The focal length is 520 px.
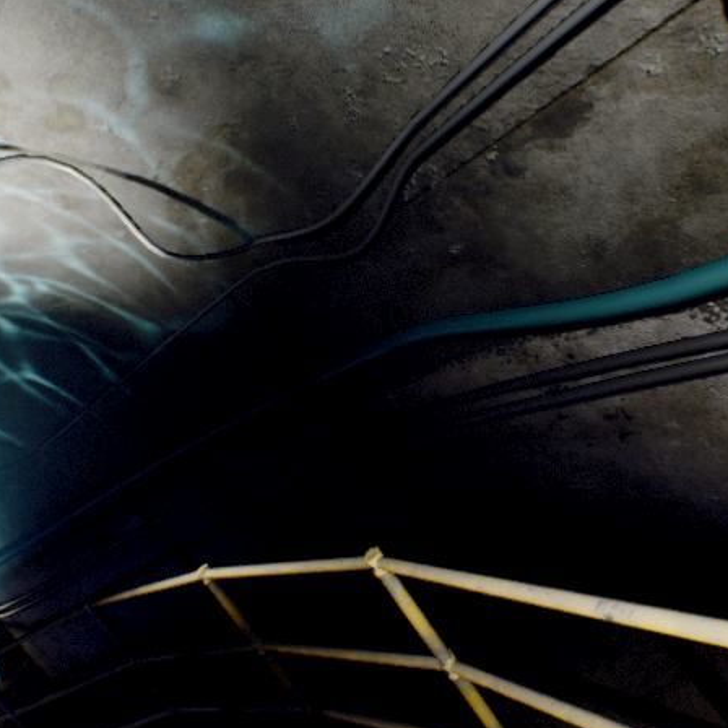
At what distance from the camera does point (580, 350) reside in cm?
253

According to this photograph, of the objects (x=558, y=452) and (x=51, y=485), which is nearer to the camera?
(x=558, y=452)

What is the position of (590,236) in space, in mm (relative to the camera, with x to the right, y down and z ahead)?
(939, -537, 2140)

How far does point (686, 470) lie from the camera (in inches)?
101

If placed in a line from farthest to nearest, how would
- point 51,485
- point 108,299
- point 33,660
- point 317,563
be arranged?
1. point 33,660
2. point 51,485
3. point 108,299
4. point 317,563

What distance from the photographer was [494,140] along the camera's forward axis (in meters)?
2.07

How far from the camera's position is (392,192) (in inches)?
92.1

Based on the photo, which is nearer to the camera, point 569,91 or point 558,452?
point 569,91

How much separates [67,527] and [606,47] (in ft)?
19.0

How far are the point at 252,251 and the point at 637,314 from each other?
2095mm

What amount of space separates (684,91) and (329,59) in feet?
4.19

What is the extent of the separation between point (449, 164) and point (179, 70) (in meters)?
1.22

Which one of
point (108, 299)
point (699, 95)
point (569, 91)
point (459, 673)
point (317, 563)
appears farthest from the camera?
point (108, 299)

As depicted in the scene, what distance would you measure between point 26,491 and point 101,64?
14.7ft

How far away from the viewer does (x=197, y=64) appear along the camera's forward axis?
209 centimetres

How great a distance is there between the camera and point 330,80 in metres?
2.10

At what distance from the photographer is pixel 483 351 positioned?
2859 millimetres

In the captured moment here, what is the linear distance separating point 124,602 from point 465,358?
15.2 ft

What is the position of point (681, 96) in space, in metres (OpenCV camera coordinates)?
(1.02, -0.87, 1.64)

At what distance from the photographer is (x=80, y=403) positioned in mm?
4538

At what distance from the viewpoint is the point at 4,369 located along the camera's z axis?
4210mm

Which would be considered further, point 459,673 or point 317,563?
point 317,563

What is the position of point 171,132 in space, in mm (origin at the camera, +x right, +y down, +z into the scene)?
(-926, -1122, 2421)
